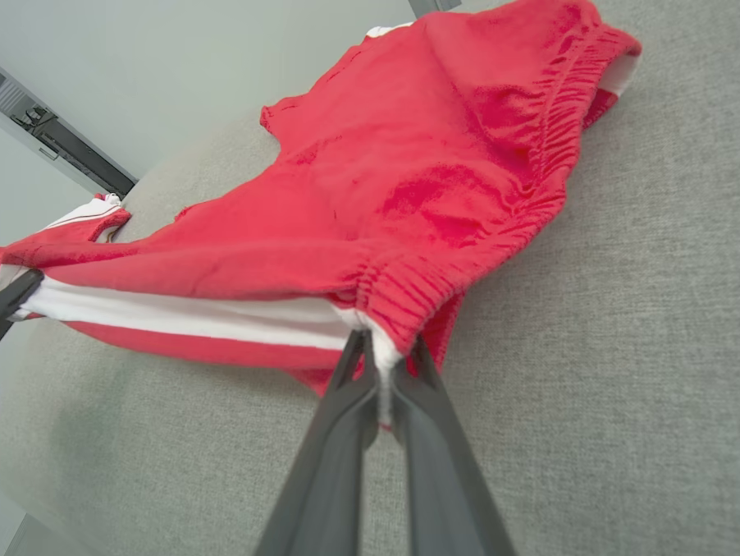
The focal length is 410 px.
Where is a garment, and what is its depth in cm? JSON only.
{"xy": [410, 190], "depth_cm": 17.1}
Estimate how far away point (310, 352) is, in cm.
15.0
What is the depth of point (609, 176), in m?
0.17
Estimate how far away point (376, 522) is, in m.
0.15
